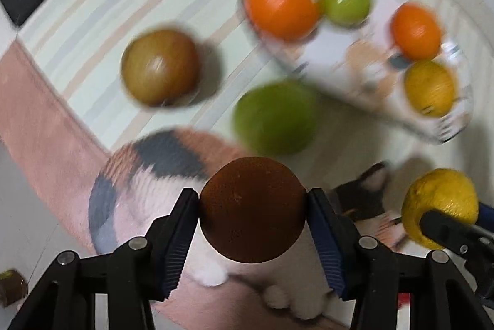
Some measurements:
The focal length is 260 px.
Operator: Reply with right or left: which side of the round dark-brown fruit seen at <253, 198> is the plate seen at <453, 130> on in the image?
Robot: right
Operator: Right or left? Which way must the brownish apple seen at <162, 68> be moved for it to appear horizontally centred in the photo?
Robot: right
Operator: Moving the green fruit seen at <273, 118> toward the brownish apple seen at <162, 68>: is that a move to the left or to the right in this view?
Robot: left
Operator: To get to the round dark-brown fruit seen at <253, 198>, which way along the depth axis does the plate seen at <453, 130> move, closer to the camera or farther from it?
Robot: closer
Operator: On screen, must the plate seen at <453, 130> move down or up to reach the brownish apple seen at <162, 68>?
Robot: up
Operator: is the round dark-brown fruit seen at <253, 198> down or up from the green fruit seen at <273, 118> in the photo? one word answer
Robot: down
